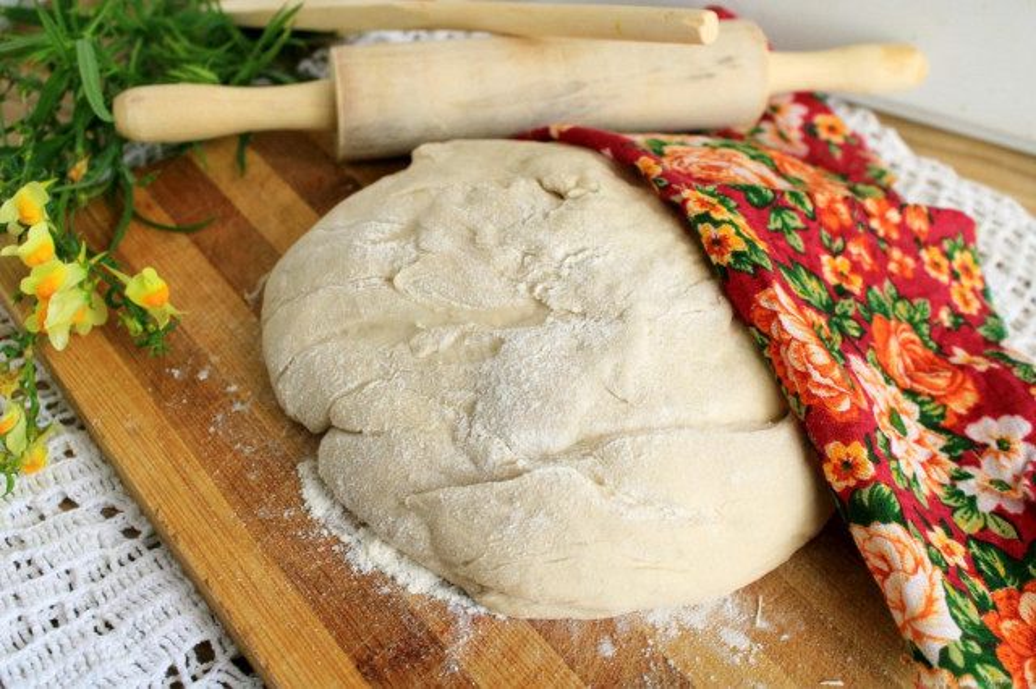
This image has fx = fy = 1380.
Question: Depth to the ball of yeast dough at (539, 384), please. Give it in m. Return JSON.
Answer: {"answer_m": 0.552}

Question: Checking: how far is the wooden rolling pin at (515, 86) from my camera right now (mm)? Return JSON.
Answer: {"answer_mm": 681}

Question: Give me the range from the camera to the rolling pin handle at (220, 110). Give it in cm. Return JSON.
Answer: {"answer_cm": 66.8}

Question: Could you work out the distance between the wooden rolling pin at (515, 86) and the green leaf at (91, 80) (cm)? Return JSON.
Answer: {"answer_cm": 20.1}

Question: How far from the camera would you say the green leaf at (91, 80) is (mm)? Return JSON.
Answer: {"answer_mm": 627}

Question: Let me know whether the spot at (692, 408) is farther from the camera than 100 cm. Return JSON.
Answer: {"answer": false}

